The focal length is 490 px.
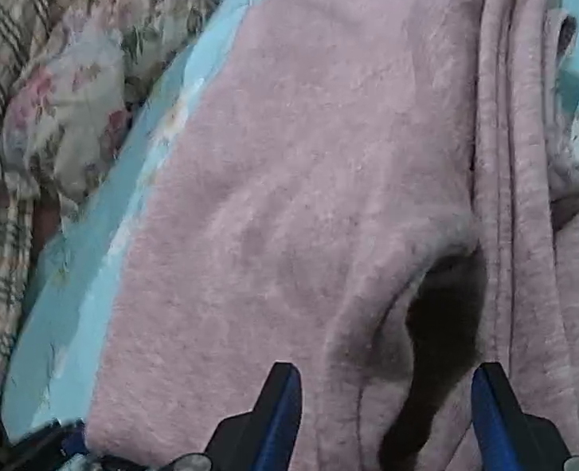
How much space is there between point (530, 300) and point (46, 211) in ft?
2.298

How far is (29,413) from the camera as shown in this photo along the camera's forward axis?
452 millimetres

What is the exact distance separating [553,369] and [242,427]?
81 millimetres

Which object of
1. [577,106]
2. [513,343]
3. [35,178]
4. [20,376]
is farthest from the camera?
[35,178]

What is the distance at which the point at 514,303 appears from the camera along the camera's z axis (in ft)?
0.402

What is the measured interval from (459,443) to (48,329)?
513 millimetres

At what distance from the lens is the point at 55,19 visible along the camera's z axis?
62.7 cm

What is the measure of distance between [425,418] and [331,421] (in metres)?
0.032

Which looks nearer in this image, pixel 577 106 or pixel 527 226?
pixel 527 226

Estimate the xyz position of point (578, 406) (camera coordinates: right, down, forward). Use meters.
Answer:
(0.075, 0.045, 0.108)

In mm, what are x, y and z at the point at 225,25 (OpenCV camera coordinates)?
(-82, -241, 536)

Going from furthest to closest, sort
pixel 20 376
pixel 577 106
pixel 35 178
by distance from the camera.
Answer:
pixel 35 178
pixel 20 376
pixel 577 106

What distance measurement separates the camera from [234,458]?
0.084 m

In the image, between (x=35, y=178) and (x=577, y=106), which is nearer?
(x=577, y=106)

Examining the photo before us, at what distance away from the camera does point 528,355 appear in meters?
0.117

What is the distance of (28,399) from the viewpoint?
0.468 metres

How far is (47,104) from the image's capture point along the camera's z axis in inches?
23.77

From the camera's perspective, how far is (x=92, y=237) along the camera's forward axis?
1.784 feet

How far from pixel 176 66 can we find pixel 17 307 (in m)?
0.385

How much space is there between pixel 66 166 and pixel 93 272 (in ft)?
0.750

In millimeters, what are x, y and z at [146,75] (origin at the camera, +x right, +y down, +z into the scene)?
(-208, -222, 649)

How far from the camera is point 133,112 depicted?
2.170 ft

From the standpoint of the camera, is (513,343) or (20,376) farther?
(20,376)
